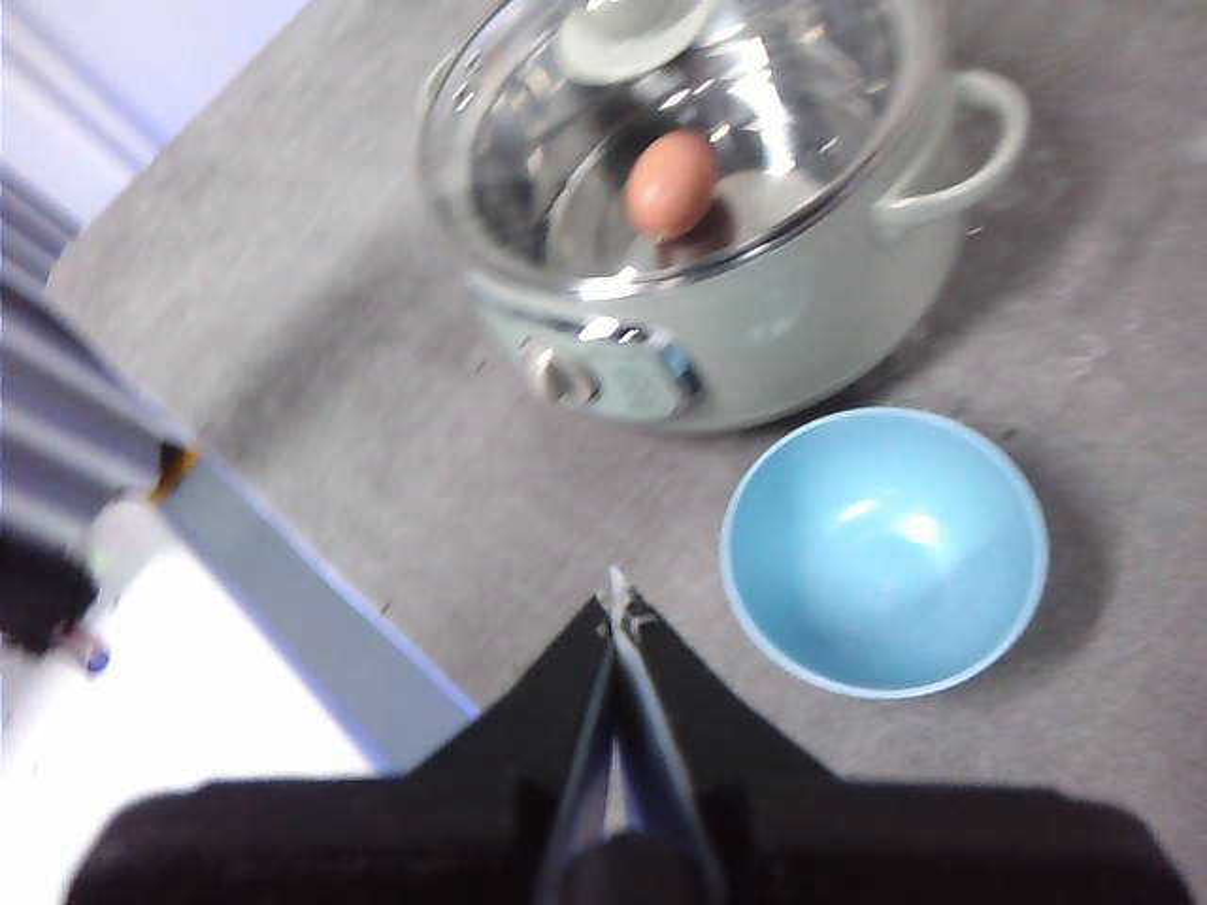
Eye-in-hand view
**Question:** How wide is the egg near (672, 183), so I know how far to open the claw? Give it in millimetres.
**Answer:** Something like 53 millimetres.

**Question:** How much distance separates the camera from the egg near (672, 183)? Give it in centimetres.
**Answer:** Looks like 41.7 centimetres.

